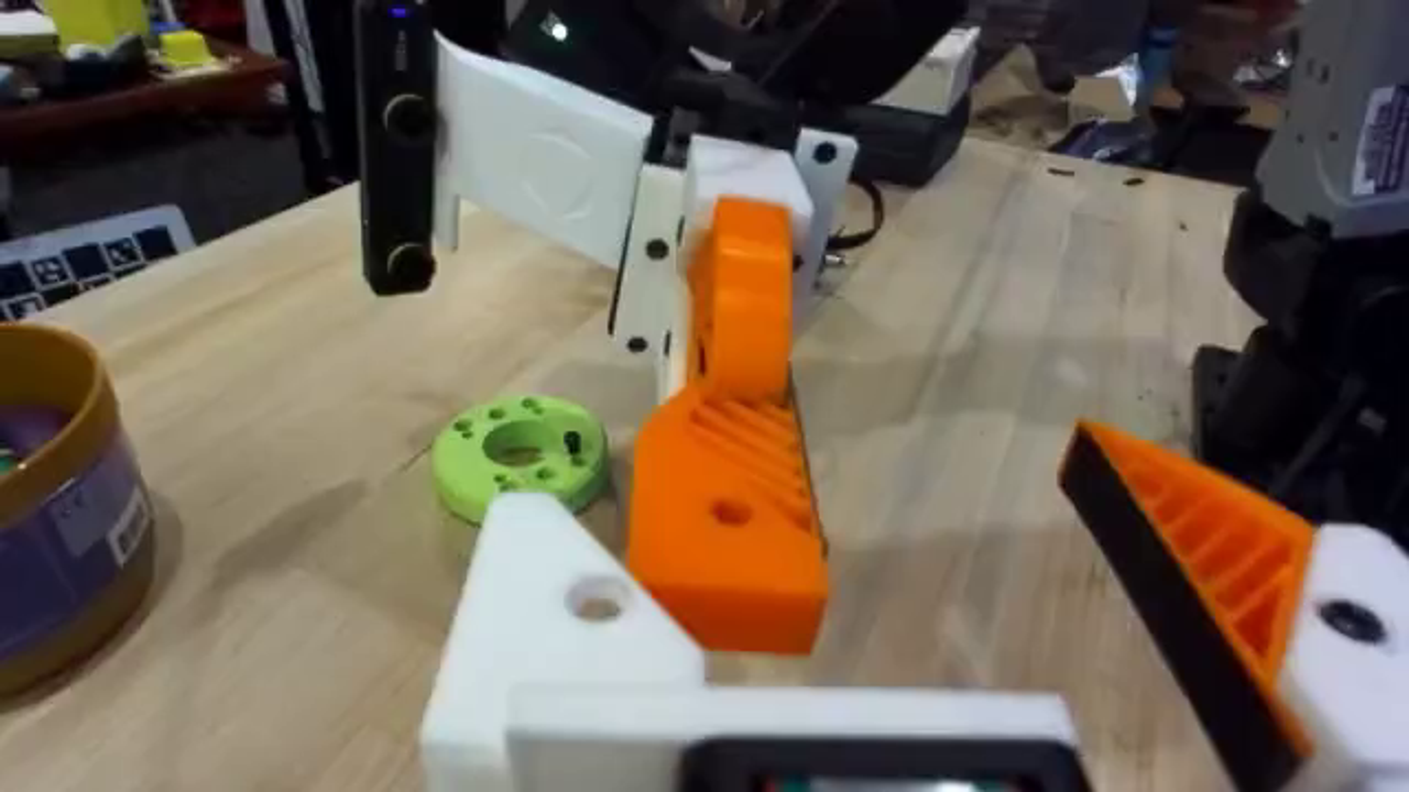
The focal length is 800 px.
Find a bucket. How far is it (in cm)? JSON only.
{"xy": [53, 529], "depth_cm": 28.4}
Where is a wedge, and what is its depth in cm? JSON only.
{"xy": [727, 476], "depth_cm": 17.1}
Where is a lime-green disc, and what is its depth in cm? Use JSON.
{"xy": [525, 458], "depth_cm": 42.7}
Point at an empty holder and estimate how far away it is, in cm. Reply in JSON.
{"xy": [465, 465], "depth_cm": 39.4}
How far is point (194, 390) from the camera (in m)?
0.468
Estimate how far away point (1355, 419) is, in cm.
38.0
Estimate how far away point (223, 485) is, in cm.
40.6
